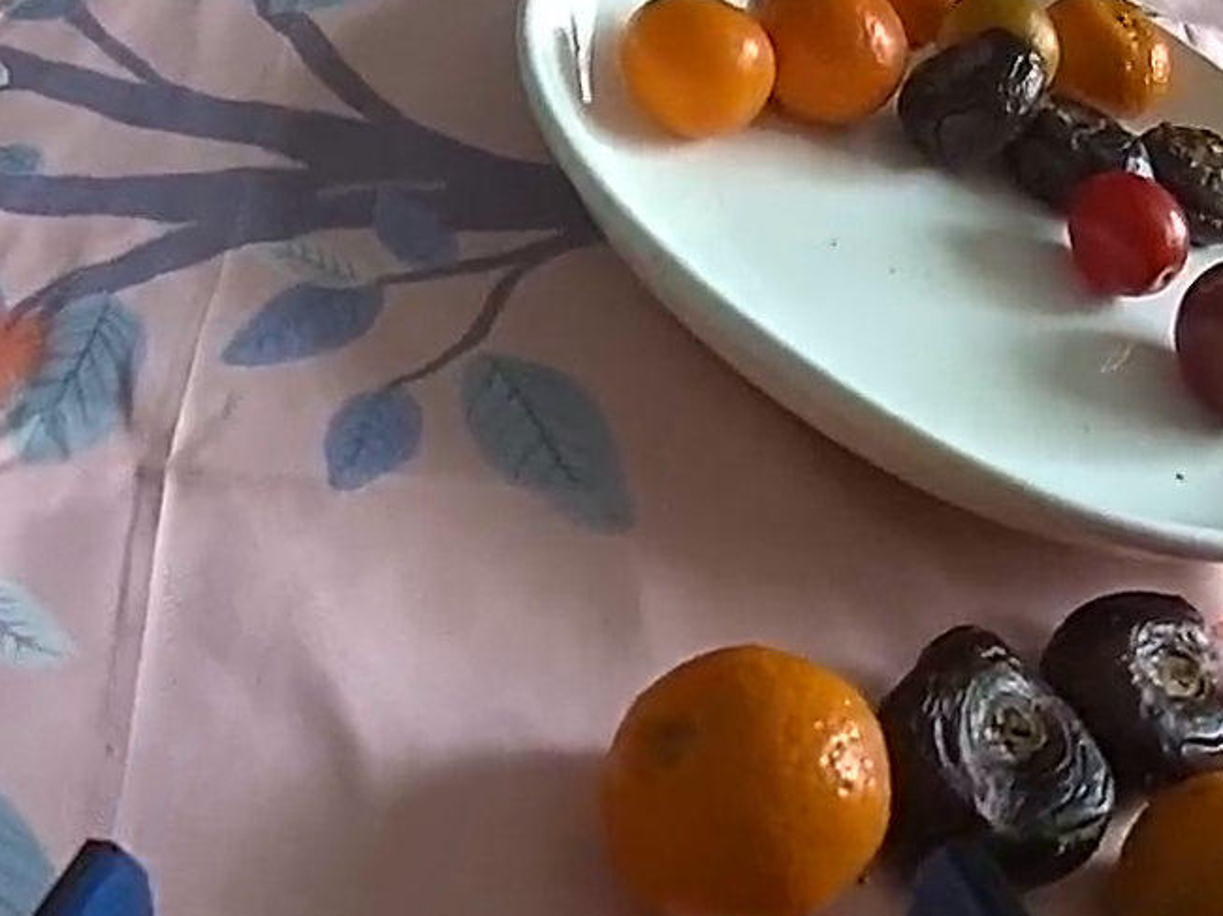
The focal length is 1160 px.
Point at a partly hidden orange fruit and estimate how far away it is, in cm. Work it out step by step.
Pixel: (749, 772)
Edge pixels: (603, 788), (890, 788)
Size in pixels = 890 - 603 = 287 px
True size ~ 3.9 cm
Distance from the camera = focal length * true size / size in pixels = 1160 * 3.9 / 287 = 15.8 cm
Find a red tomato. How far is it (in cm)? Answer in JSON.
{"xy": [1126, 228], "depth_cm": 24.3}
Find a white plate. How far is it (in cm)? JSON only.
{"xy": [905, 303], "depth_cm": 24.3}
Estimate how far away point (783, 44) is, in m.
0.257
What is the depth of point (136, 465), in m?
0.197
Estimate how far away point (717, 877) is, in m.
0.144
